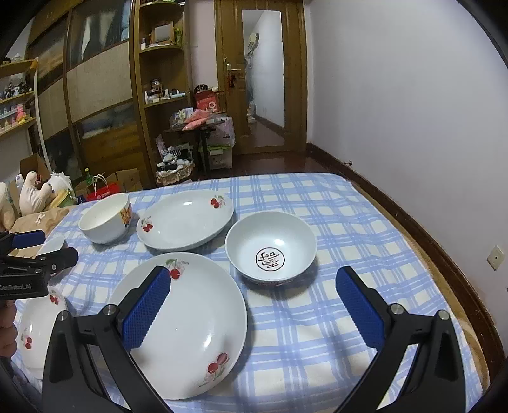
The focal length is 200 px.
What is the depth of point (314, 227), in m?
0.325
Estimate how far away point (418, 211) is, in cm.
80.2
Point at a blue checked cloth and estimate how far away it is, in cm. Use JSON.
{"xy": [305, 355], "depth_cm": 15.8}
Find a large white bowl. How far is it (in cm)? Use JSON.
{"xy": [270, 247], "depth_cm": 28.4}
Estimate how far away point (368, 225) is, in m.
0.335
